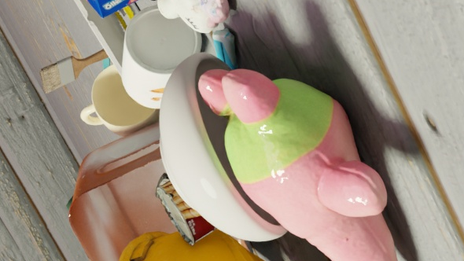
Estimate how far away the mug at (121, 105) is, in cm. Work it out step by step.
Endpoints: (100, 72), (151, 123)
Physical size ≈ 10.1 cm
Size in pixels = √((151 - 100)² + (123 - 72)²) = 72 px
Focal length ≈ 720 px
Depth = focal length × physical size / size in pixels = 720 × 10.1 / 72 = 101.0 cm
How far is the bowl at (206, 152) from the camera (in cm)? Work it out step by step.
Endpoints: (189, 56), (257, 242)
Physical size ≈ 17.7 cm
Size in pixels = √((257 - 189)² + (242 - 56)²) = 198 px
Depth = focal length × physical size / size in pixels = 720 × 17.7 / 198 = 64.4 cm
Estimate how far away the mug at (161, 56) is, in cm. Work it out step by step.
Endpoints: (183, 20), (128, 95)
Physical size ≈ 10.0 cm
Size in pixels = √((183 - 128)² + (95 - 20)²) = 93 px
Depth = focal length × physical size / size in pixels = 720 × 10.0 / 93 = 77.4 cm
